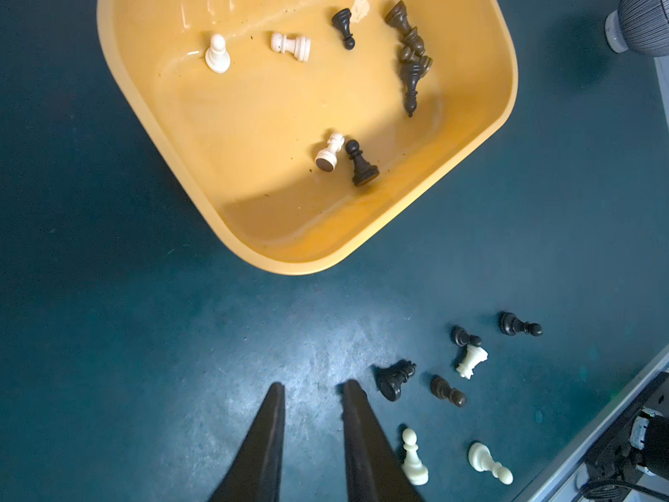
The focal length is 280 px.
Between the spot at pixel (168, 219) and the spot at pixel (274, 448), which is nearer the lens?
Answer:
spot at pixel (274, 448)
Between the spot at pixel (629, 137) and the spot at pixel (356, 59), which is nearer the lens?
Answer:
spot at pixel (356, 59)
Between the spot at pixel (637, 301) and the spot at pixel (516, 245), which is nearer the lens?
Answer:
spot at pixel (516, 245)
